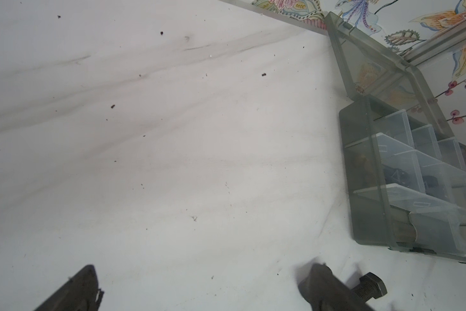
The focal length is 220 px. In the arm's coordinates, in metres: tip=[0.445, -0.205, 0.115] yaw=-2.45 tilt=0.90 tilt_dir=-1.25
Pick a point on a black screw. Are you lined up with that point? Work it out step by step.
Black screw: pixel (370, 287)
Spot straight below the gripper: (155, 259)
Error right in the image ~ 0.243 m
Error up in the image ~ -0.035 m
Image right, in the arm's axes = (cos(yaw), sin(yaw)) = (cos(-2.45), sin(-2.45)) = (-0.770, -0.638)
Image up, in the arm's axes = (-sin(yaw), cos(yaw)) = (0.638, -0.770)
Move = error right * image right + error up * image up = 0.243 * (-0.770, -0.638) + (-0.035) * (0.638, -0.770) = (-0.209, -0.128) m
Goal = tip + move = (0.445, -0.205) + (-0.209, -0.128) = (0.236, -0.333) m
Length of the move = sqrt((-0.209)**2 + (-0.128)**2) = 0.245 m
Lined up (within 0.02 m)? 0.245 >= 0.02, so no
